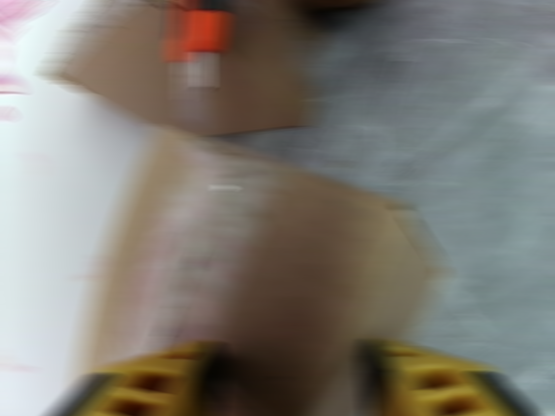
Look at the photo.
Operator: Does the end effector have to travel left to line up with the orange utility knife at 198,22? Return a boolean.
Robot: True
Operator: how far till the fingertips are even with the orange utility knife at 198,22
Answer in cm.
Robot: 9.0 cm.
